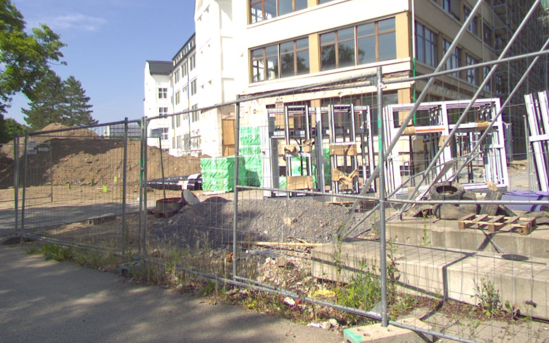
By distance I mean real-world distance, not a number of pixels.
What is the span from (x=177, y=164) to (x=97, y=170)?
4809mm

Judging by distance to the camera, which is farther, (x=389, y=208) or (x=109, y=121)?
(x=389, y=208)

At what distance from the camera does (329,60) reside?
3617cm

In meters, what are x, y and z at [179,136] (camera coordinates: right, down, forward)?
(-17.42, -6.30, 76.39)

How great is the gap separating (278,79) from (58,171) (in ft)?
63.0

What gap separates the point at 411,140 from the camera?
10885 millimetres

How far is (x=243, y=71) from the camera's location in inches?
1201

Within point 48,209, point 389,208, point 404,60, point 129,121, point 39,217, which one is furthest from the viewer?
point 404,60

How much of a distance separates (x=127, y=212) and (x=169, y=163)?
30.7ft

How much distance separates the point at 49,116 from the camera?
76.3 m

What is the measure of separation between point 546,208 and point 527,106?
2.97 metres

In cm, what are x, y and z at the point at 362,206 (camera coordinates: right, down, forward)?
(203, 77, 987)

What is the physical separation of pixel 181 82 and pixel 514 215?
70613 mm

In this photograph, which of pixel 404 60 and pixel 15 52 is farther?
pixel 404 60

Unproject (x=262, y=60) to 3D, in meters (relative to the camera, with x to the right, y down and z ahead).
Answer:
(-0.83, -7.71, 29.59)

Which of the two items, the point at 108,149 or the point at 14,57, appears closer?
the point at 14,57

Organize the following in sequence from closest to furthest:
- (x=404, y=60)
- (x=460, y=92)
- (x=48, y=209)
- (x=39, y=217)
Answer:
(x=39, y=217), (x=48, y=209), (x=404, y=60), (x=460, y=92)

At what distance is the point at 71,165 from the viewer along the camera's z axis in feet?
71.2

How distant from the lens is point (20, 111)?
3066 inches

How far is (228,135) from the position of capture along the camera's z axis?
43133 millimetres

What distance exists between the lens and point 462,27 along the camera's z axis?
4.00 meters

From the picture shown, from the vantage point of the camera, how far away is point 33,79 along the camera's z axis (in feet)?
71.6

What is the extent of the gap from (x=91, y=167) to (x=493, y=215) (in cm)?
2024
